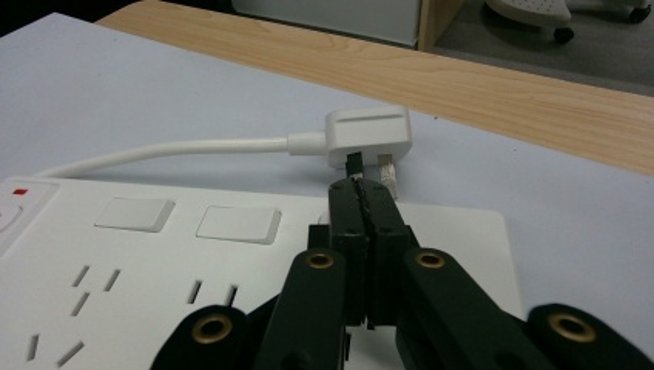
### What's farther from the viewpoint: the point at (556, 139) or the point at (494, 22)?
point at (494, 22)

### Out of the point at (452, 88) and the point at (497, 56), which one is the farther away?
point at (497, 56)

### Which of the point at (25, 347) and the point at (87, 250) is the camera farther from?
point at (87, 250)

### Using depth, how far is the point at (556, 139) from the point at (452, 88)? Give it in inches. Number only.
2.9

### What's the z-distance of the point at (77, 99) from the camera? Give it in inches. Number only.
9.4

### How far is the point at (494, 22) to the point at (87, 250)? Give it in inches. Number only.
68.3

